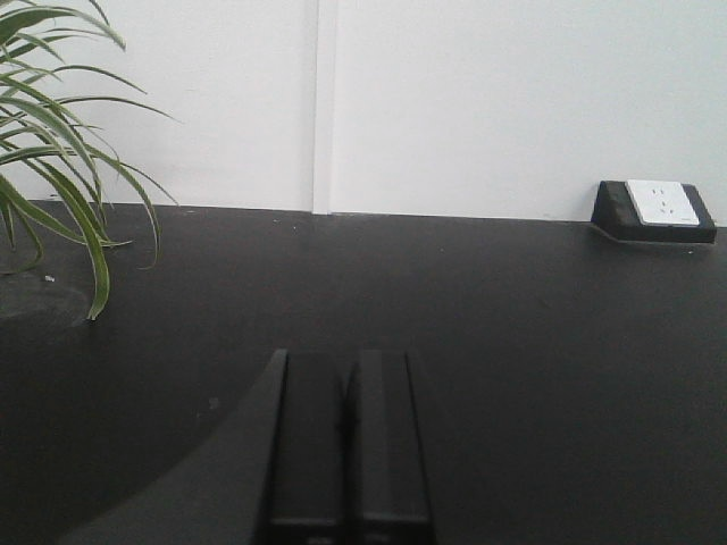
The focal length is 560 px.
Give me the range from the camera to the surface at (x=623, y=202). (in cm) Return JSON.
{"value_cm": 83.4}
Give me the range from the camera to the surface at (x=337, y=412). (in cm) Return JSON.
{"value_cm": 9.8}
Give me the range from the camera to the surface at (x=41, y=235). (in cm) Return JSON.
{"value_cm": 70.3}
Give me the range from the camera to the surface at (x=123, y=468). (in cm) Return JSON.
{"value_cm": 34.3}
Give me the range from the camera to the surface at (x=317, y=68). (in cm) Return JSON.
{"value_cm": 78.9}
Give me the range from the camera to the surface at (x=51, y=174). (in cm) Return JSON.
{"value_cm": 55.0}
